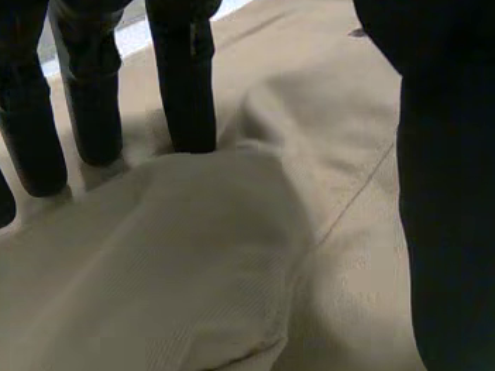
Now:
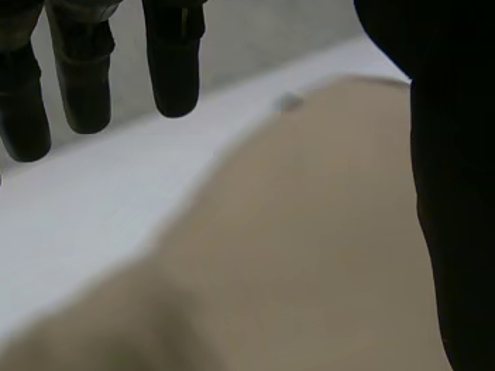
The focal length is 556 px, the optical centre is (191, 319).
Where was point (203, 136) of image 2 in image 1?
out of view
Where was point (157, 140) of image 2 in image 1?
out of view
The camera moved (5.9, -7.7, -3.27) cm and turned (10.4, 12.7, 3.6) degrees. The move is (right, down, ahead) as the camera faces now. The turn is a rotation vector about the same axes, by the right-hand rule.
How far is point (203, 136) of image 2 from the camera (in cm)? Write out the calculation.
Same point in image 1: out of view, so can't triangulate
Estimated depth ≈ 70.9 cm
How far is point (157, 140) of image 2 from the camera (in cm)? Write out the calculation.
Same point in image 1: out of view, so can't triangulate
Estimated depth ≈ 72.5 cm
